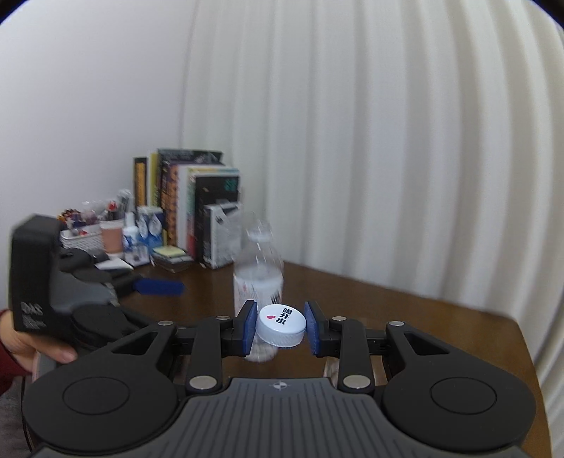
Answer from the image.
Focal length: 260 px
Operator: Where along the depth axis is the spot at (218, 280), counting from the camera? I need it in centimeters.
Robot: approx. 56.3 cm
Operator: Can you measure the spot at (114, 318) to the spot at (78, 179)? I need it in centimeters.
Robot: approx. 74.6 cm
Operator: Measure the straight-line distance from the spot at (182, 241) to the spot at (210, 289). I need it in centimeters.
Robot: approx. 21.0 cm
